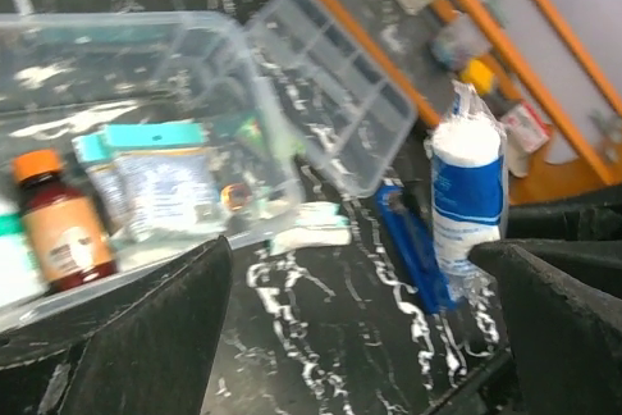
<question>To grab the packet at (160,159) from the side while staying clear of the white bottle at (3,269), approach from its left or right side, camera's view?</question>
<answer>right</answer>
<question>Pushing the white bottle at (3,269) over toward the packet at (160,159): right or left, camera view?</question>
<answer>right</answer>
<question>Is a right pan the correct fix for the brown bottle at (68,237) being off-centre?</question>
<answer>no</answer>
